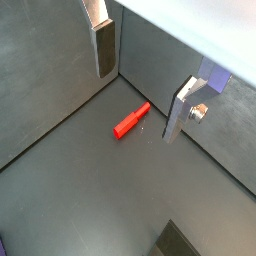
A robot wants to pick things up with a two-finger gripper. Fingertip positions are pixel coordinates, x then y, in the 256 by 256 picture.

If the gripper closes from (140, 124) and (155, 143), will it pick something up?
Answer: No

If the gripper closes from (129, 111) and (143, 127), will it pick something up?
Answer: Yes

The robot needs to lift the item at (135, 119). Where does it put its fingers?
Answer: [[126, 110], [140, 135]]

